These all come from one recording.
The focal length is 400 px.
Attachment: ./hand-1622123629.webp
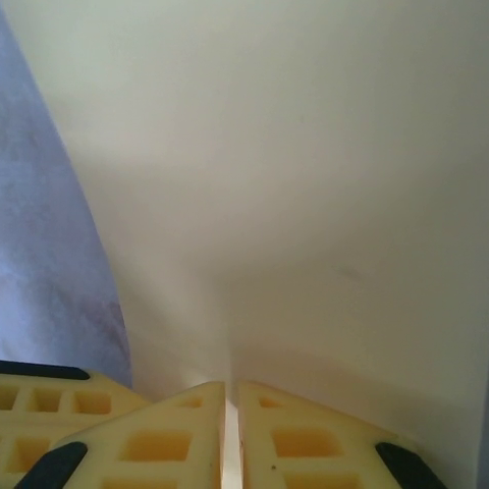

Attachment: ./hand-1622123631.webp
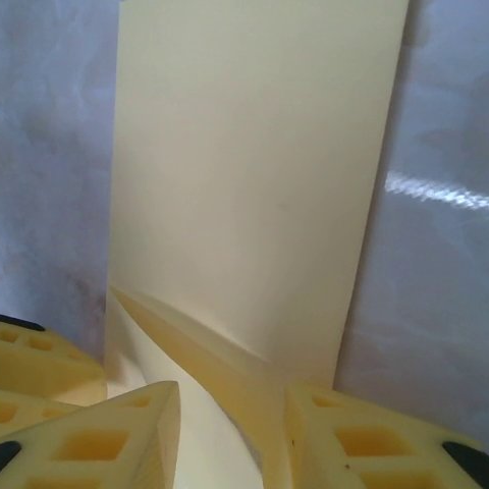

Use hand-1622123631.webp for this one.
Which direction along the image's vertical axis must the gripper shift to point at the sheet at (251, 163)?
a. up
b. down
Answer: a. up
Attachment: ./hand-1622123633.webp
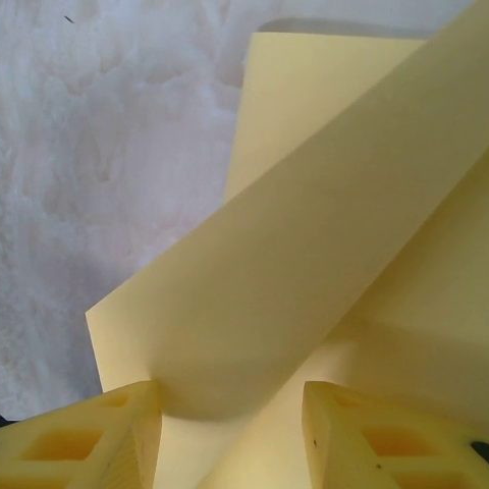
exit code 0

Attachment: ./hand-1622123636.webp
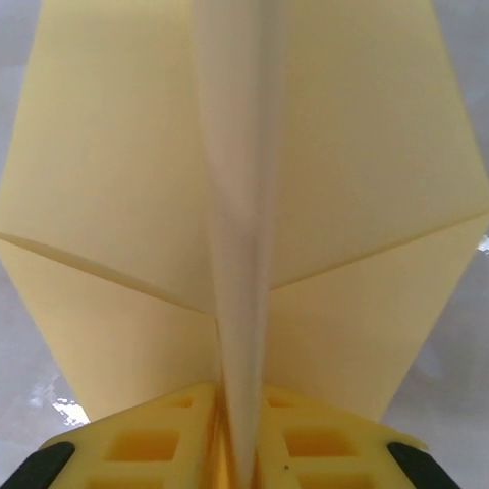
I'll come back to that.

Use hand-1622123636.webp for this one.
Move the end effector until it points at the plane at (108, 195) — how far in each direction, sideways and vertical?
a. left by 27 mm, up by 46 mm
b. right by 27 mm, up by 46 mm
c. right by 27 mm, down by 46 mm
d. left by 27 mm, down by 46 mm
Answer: a. left by 27 mm, up by 46 mm
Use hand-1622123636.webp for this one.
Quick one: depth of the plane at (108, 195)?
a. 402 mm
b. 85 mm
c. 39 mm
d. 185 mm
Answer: b. 85 mm
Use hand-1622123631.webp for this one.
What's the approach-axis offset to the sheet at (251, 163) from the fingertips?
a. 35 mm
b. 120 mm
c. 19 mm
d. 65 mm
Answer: a. 35 mm
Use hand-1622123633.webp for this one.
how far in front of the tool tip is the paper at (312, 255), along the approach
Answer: 12 mm.
